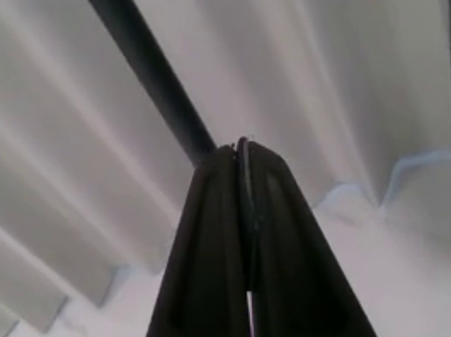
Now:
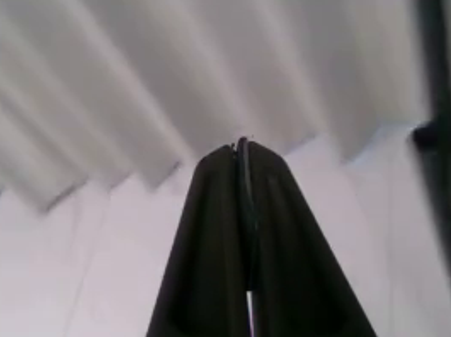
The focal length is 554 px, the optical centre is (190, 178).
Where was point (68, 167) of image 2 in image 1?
out of view
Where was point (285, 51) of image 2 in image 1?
[140, 177]
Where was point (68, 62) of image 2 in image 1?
out of view
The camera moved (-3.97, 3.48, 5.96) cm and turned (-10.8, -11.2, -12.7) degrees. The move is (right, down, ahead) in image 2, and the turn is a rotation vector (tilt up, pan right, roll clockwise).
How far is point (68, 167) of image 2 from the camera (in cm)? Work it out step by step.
Same point in image 1: out of view, so can't triangulate
Estimated depth ≈ 159.7 cm
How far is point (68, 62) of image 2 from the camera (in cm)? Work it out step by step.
Same point in image 1: out of view, so can't triangulate
Estimated depth ≈ 124.1 cm
